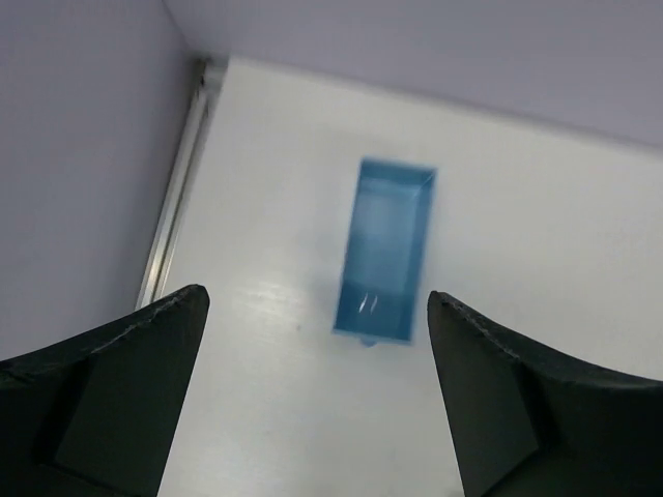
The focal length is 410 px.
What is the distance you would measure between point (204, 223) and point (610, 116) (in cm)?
44.1

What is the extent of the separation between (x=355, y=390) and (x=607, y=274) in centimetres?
30.9

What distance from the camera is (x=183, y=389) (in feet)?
0.426

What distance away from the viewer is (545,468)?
0.069m

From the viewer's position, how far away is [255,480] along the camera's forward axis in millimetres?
430

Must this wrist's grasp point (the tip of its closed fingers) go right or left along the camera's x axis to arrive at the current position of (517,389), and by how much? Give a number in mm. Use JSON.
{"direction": "right", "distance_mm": 41}

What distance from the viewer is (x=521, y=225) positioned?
0.459 meters

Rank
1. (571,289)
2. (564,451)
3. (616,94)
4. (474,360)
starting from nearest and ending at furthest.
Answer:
(564,451) < (474,360) < (616,94) < (571,289)

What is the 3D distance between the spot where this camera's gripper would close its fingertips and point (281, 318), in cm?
30.9

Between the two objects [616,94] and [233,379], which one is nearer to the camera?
[616,94]

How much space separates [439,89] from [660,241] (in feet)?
0.996

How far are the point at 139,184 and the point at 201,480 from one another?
12.95 inches

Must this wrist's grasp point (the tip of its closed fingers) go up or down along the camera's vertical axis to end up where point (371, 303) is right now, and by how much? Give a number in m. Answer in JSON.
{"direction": "down", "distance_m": 0.040}

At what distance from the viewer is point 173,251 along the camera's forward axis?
46.3cm

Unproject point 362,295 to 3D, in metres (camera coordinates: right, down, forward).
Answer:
(0.034, 0.048, 0.451)

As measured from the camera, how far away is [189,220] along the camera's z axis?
46.4 cm

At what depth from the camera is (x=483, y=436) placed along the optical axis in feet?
0.310

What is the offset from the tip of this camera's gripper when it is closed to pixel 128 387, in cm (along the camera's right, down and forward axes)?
(-4.2, 1.5, -5.4)

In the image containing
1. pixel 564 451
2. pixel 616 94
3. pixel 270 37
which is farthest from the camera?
pixel 270 37

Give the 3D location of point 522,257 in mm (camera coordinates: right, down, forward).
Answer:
(214, 6, 455)

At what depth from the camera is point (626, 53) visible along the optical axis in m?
0.318

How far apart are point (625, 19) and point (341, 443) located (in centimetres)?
44.6

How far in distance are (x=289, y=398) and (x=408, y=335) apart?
14.6cm

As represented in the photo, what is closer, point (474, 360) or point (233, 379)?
point (474, 360)

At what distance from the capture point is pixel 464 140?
0.471m

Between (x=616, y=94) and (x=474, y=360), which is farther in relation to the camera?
(x=616, y=94)

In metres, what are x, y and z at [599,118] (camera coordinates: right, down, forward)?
(0.274, -0.137, 0.411)
